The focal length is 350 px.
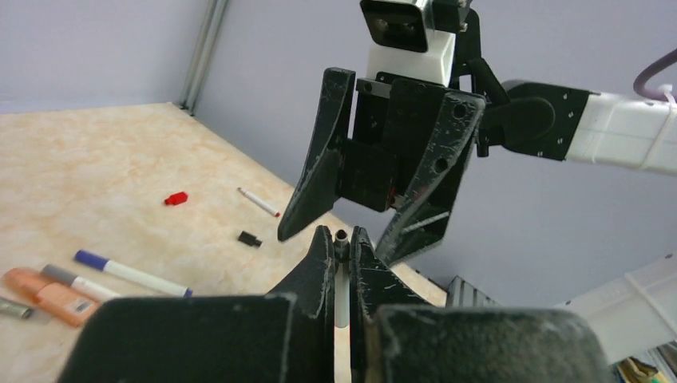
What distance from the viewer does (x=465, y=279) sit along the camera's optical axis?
0.721 metres

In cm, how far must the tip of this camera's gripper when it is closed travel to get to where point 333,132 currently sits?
10.3

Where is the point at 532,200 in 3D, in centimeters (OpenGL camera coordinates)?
(34.7, -1.7, -63.1)

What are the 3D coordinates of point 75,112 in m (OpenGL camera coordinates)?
(-0.442, 0.130, -0.561)

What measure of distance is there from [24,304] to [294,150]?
53.3cm

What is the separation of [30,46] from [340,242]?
61.5 cm

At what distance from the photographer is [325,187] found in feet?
0.802

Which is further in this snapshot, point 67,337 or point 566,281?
point 566,281

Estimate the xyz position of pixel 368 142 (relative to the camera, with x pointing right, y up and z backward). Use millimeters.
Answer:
(18, 37, -259)

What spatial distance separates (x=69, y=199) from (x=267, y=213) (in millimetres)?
269

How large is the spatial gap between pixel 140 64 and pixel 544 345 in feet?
2.593

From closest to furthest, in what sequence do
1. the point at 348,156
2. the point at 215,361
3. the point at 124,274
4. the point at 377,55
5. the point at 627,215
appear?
the point at 215,361, the point at 377,55, the point at 348,156, the point at 124,274, the point at 627,215

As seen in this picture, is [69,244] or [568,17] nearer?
[69,244]

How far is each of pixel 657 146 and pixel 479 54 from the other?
154mm

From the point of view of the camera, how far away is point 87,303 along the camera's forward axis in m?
0.319

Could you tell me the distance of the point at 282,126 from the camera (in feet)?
2.503

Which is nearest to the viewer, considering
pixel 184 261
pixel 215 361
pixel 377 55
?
pixel 215 361

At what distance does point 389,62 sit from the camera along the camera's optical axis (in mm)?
235

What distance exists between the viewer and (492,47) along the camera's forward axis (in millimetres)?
583

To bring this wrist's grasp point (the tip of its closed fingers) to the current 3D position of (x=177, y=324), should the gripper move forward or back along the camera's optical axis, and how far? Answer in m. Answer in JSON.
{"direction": "back", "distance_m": 0.117}

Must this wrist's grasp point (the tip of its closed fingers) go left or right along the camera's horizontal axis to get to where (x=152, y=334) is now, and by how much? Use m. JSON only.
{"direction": "left", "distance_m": 0.018}

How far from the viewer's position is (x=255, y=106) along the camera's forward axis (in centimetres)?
77.2

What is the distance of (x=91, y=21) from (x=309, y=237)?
1.593 ft

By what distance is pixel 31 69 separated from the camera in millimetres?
501

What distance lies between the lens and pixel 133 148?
56.1 centimetres

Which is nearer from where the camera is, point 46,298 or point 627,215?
point 46,298

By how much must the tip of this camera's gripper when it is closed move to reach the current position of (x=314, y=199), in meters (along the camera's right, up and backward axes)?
(-0.020, 0.014, -0.087)
